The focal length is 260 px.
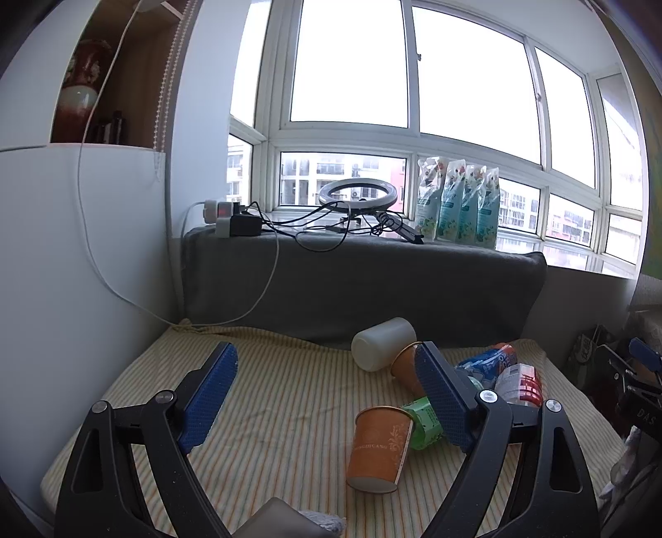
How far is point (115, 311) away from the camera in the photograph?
0.349 m

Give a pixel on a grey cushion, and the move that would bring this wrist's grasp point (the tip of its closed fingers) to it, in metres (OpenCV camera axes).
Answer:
[360, 282], offset (0.064, -0.022, 0.353)

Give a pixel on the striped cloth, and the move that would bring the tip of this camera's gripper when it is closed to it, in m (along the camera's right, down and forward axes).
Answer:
(269, 393), offset (-0.085, 0.143, 0.218)

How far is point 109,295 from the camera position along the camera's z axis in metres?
0.334

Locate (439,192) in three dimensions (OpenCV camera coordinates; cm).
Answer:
(29.4, -21.6, 59.5)

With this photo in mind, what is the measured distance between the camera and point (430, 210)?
0.615 meters

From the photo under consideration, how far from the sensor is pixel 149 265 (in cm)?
45.0

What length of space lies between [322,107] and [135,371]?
1301mm

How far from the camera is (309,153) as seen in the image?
3.891ft

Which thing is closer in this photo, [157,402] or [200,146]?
[157,402]

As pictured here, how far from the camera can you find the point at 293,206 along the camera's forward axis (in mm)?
1274

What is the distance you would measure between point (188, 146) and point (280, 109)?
76.1cm

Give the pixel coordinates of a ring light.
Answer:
(358, 194)

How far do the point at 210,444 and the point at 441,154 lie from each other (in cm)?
138.4

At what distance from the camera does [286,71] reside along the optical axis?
99.7 cm

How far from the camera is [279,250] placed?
1.567 ft

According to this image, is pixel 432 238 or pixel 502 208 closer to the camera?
pixel 432 238

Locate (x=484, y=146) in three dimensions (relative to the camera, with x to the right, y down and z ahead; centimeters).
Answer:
(84.8, -68.9, 104.5)

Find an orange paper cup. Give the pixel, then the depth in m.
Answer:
[378,446], 0.205 m

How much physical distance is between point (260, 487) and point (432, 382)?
24.1cm

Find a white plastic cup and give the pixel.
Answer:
(382, 342)
